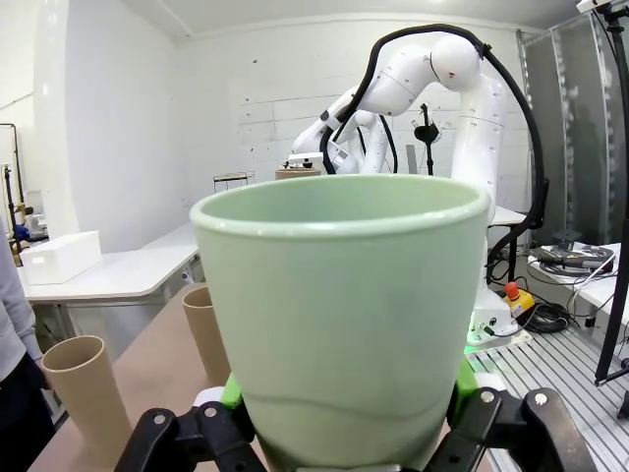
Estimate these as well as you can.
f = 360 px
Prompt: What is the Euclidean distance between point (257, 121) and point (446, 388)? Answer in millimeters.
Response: Roughly 3622 mm in a straight line.

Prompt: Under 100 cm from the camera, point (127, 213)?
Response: no

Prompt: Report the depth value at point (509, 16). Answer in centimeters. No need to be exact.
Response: It's 287 cm away.

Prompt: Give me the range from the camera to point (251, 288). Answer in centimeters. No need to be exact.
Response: I'd say 7 cm.

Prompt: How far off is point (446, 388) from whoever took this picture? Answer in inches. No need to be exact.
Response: About 4 in.

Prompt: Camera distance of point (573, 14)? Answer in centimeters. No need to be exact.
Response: I'd say 236 cm.

